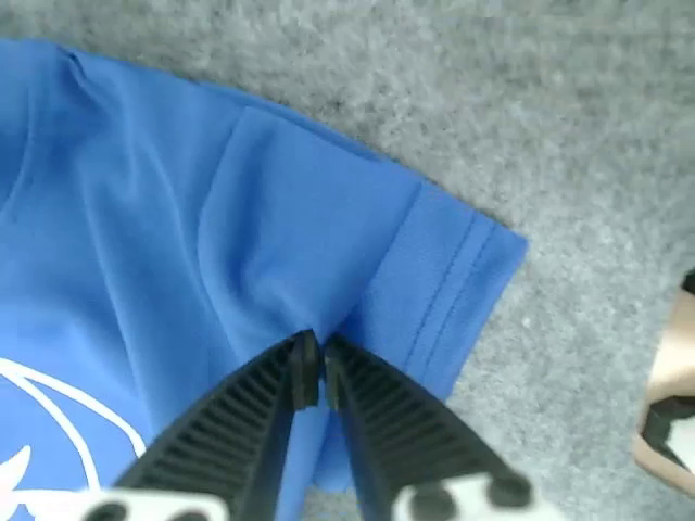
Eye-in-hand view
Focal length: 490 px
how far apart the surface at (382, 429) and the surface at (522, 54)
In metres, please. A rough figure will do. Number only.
0.10
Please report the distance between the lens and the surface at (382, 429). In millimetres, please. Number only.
96
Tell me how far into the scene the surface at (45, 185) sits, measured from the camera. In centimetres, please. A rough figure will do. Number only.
14
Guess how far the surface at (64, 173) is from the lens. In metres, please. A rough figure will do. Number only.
0.13
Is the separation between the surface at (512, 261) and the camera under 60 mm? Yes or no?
no
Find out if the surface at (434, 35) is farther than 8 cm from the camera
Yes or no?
yes
